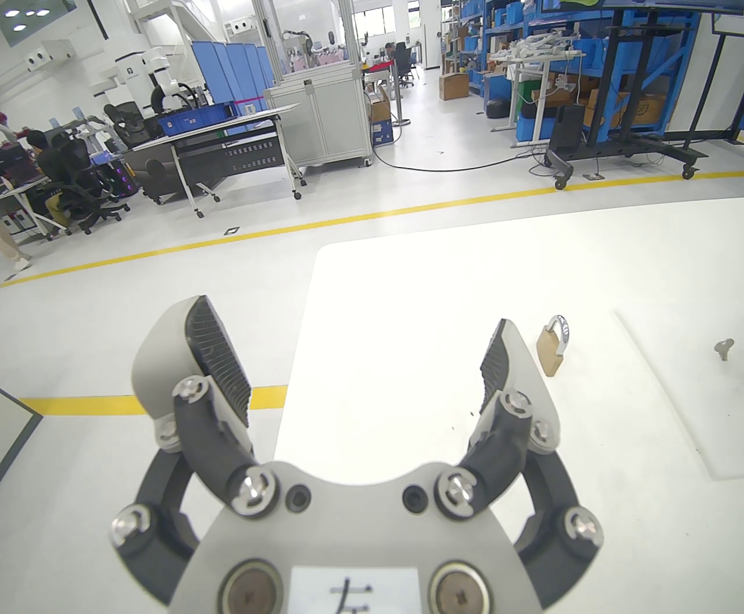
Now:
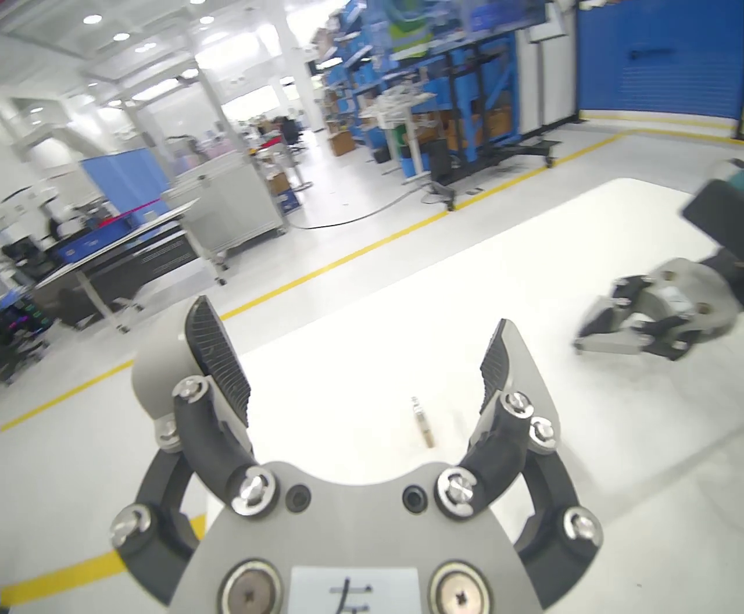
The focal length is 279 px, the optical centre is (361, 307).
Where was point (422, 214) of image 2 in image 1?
[524, 184]
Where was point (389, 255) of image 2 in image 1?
[475, 216]
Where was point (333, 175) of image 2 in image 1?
[435, 118]
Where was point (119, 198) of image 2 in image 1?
[217, 91]
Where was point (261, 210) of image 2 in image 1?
[352, 135]
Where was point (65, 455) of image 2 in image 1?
[127, 306]
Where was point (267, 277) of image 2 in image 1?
[341, 203]
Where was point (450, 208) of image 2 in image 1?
[559, 186]
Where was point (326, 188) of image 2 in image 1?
[423, 130]
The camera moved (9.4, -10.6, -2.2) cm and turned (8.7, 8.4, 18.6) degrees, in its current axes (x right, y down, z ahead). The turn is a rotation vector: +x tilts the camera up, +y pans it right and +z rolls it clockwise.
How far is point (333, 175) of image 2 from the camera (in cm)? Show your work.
Match in image 1: (435, 118)
Lens distortion: small
Without the rotation = (435, 118) rotated by (-8.7, -8.4, -18.6) degrees = (338, 170)
Parallax in x = 338 − 333 = 5 px, too small to triangulate
Estimated depth ≈ 441.8 cm
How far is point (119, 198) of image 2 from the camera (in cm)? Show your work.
Match in image 1: (217, 91)
Lens distortion: too large to triangulate
Estimated depth ≈ 412.9 cm
